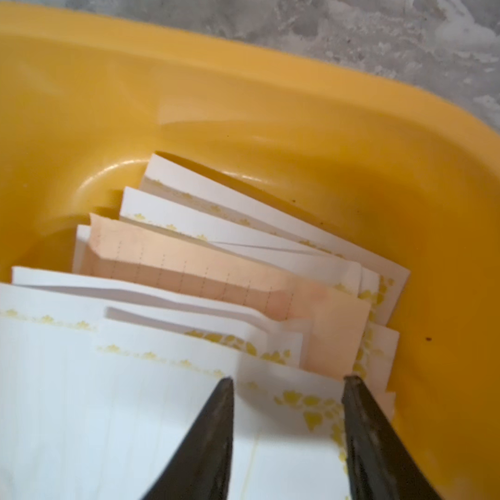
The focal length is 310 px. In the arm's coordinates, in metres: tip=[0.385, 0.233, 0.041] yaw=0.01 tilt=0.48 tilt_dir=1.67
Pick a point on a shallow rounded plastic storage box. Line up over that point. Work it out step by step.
Shallow rounded plastic storage box: pixel (26, 105)
Where the gripper would land: (295, 388)
Error right in the picture ≈ -0.068 m
Error up in the picture ≈ 0.077 m
Picture right, in the arm's axes = (cos(yaw), sin(yaw)) = (cos(0.01), sin(0.01)) = (1.000, 0.010)
Picture up, in the arm's axes = (-sin(yaw), cos(yaw)) = (-0.010, 1.000)
Move = error right × picture right + error up × picture up = -0.068 × (1.000, 0.010) + 0.077 × (-0.010, 1.000) = (-0.069, 0.076) m
New position = tip + move = (0.385, 0.233) + (-0.069, 0.076) = (0.316, 0.309) m
Length of the move = √((-0.069)² + 0.076²) = 0.103 m
Lined up before the move (within 0.02 m)? 0.103 ≥ 0.02, so no
